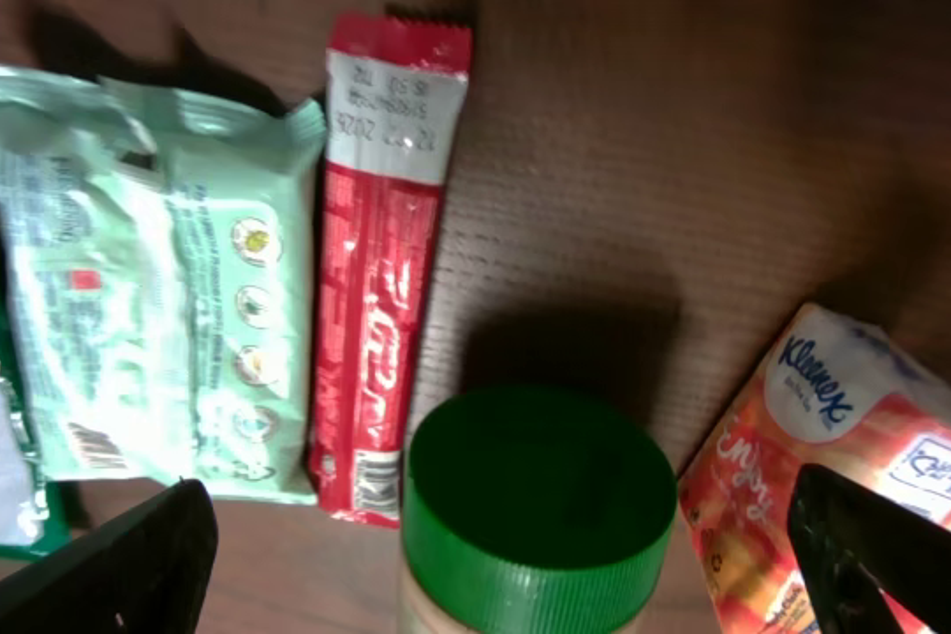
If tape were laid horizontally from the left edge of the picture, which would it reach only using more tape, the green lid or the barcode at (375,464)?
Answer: the green lid
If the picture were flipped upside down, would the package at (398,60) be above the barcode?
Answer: no
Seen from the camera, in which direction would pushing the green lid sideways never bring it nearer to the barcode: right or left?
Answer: right
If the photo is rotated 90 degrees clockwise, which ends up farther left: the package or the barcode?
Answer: the barcode
